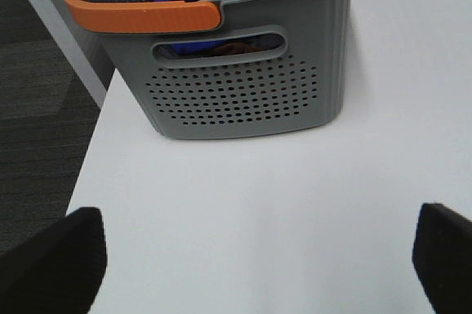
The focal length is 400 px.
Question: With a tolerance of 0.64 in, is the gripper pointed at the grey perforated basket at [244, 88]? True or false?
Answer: False

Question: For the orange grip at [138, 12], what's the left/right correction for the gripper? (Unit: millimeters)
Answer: 92 mm to the left, approximately.

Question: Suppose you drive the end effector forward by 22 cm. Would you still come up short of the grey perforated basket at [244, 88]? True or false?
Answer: True

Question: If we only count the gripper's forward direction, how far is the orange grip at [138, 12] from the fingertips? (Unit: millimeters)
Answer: Estimated 229 mm.

